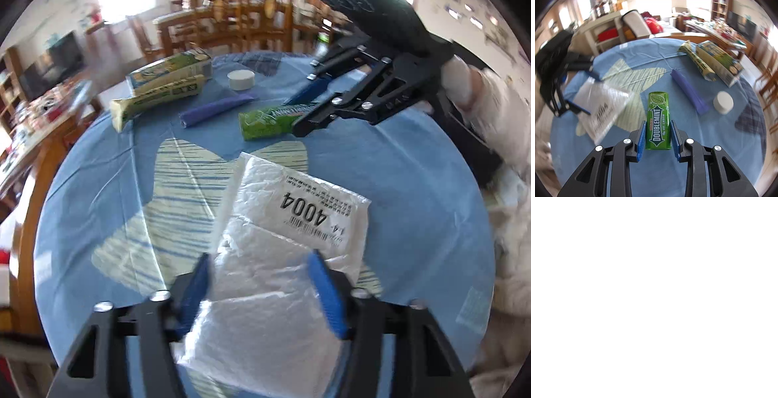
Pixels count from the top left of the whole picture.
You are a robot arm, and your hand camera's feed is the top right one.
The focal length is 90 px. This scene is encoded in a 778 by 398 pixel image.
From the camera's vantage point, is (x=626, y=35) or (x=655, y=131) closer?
(x=655, y=131)

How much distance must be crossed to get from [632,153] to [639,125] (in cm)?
6.5

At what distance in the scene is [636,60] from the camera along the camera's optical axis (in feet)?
0.70

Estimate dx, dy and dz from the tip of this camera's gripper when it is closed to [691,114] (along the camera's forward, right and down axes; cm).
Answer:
(0.2, 5.0, -1.7)

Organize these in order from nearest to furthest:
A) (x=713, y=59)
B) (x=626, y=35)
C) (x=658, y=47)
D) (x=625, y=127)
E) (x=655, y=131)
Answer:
(x=655, y=131) < (x=625, y=127) < (x=713, y=59) < (x=658, y=47) < (x=626, y=35)

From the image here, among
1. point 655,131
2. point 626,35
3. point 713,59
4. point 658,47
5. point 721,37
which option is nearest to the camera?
point 655,131

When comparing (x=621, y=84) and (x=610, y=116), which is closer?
(x=610, y=116)

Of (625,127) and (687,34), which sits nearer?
(625,127)

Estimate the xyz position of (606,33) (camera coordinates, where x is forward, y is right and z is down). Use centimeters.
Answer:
(71.0, -55.2, -74.3)

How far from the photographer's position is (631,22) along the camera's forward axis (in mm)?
578

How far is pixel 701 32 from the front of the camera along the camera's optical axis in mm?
1404

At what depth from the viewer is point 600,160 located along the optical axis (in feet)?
0.16

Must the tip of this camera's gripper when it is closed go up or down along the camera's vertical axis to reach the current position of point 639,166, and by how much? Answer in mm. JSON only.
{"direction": "down", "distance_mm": 47}

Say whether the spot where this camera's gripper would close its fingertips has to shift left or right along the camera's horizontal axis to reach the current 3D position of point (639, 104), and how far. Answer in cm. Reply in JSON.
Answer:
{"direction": "left", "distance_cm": 2.9}

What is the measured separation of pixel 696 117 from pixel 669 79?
85 millimetres

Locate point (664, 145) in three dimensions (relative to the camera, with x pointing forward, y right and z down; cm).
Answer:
(9.5, 0.8, 4.8)

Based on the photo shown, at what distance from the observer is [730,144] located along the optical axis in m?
0.10

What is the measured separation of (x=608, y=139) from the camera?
0.12 metres

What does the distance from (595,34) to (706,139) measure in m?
1.36

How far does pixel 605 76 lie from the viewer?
19.5 cm

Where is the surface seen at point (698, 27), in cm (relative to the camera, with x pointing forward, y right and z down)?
(140.4, 90.0, -158.8)

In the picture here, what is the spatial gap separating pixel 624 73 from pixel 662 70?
0.267 feet

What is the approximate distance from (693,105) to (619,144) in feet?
0.38

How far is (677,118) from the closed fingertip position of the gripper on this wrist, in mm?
31

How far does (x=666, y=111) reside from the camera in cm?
11.5

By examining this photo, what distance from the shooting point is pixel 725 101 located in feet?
0.39

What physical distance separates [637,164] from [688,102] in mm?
118
